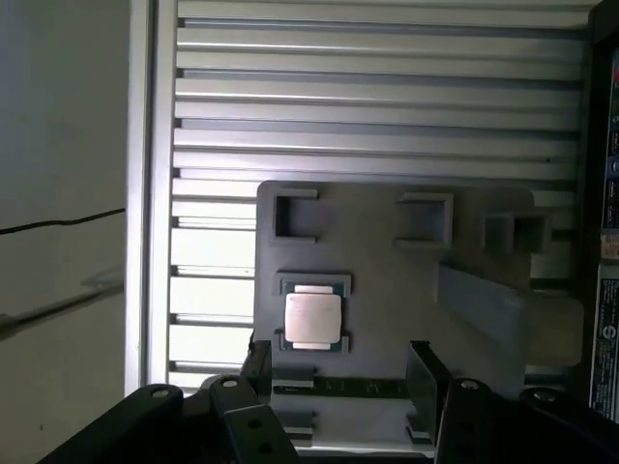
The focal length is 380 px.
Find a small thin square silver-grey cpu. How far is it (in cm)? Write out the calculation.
Location: (312, 319)
Opposite edges: (284, 318), (341, 318)
Size in pixels = 341 − 284 = 57 px
Real size ≈ 4.3 cm
Depth = focal length × real size / size in pixels = 380 × 4.3 / 57 = 28.7 cm
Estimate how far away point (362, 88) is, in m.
0.30
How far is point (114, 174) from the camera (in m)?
1.15
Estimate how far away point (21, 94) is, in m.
1.15
